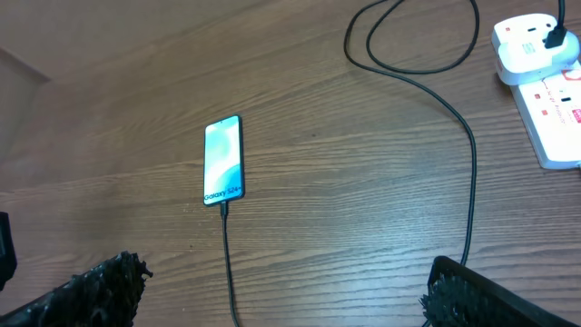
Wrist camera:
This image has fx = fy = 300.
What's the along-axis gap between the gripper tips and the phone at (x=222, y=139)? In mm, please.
Roughly 417 millimetres ahead of the tips.

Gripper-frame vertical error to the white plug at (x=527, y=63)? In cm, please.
The TCP, moving up or down in the gripper frame to center on the white plug at (x=527, y=63), needs to go 3.7 centimetres up.

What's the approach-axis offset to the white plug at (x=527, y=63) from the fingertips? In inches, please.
About 10.6 inches, forward only.

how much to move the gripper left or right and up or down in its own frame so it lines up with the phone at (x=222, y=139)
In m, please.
The in-plane displacement from the gripper axis to the phone at (x=222, y=139) amounts to 0.118 metres left and 0.108 metres down.

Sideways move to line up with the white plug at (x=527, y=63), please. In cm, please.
About 26.4 centimetres right.

